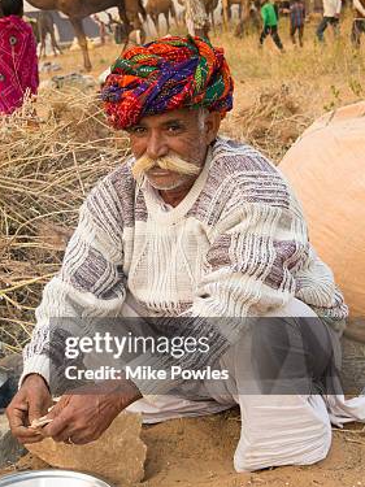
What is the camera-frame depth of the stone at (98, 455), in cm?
227.9
